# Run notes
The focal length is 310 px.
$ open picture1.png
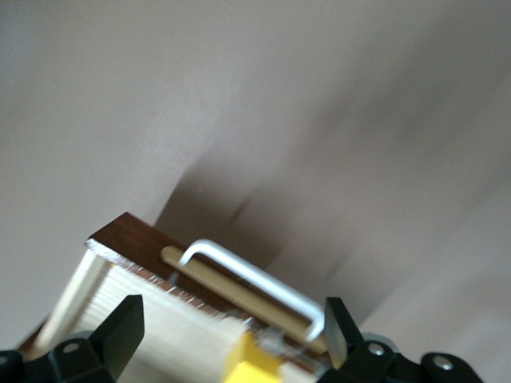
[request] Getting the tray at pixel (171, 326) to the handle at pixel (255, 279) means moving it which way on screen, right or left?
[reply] right
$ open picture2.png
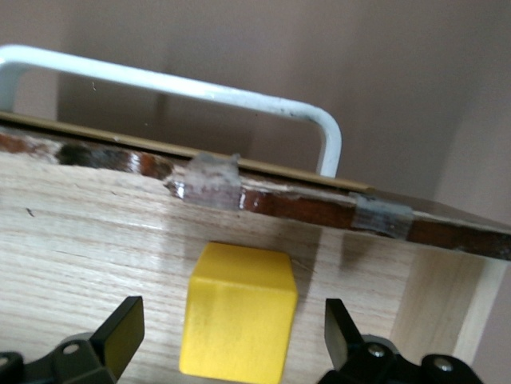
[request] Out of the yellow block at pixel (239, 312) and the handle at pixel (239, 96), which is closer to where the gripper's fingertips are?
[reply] the yellow block
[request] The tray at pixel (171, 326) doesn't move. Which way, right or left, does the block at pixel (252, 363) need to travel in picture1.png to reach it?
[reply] left
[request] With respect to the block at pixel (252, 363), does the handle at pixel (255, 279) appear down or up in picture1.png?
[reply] up
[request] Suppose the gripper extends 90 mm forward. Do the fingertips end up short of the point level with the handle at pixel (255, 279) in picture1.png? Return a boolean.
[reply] true
